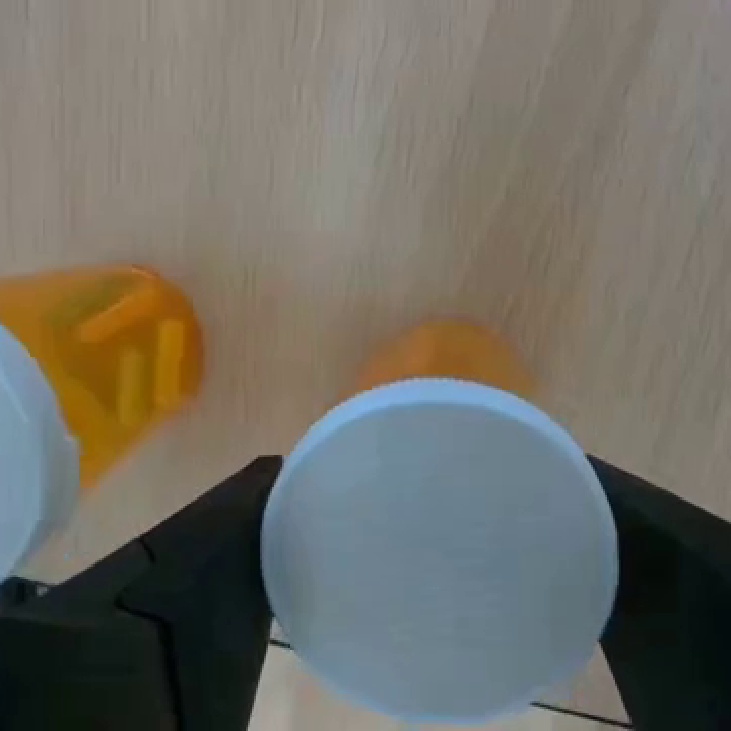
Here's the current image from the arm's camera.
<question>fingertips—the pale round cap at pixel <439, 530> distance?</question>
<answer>0.028 m.</answer>
